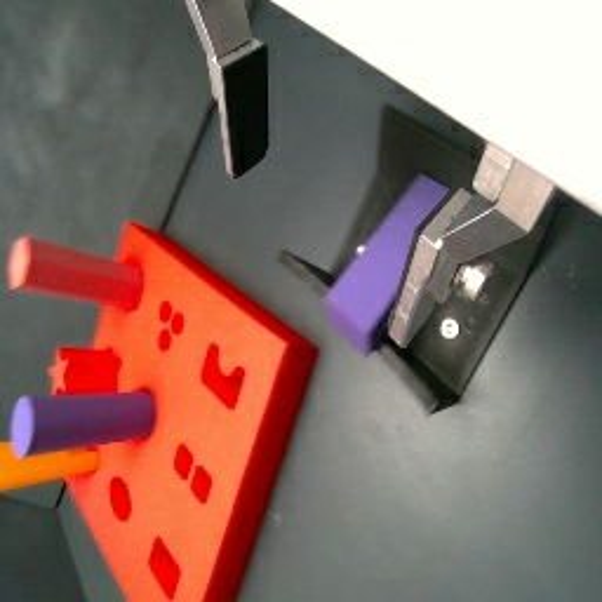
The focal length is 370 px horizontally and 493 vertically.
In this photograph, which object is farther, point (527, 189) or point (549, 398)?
point (549, 398)

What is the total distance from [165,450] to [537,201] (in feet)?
1.027

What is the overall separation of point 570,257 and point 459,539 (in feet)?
0.492

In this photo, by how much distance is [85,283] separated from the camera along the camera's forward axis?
0.318 meters

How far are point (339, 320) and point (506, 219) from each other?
0.412 feet

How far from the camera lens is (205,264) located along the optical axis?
1.274 feet

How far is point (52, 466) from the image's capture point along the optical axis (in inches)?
13.45

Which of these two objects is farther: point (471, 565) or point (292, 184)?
point (292, 184)

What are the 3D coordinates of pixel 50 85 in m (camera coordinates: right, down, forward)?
(-0.247, -0.166, 0.370)

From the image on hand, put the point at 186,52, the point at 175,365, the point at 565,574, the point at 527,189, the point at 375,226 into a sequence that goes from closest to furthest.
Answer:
the point at 527,189
the point at 565,574
the point at 375,226
the point at 175,365
the point at 186,52

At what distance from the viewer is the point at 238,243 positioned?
14.42 inches

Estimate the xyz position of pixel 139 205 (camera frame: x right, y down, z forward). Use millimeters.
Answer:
(-173, -83, 413)

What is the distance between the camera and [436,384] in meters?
0.217

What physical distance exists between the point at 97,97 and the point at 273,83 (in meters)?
0.185

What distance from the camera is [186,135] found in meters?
0.401

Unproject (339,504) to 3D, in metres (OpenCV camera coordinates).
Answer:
(0.036, 0.117, 0.285)

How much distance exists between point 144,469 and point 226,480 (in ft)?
0.332

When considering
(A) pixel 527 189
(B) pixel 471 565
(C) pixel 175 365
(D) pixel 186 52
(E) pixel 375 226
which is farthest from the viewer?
(D) pixel 186 52

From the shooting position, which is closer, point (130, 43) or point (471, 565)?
point (471, 565)

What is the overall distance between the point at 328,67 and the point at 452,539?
0.299m

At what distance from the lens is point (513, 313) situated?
234 millimetres

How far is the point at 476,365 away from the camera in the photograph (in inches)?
9.38

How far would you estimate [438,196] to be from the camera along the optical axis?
0.239 meters
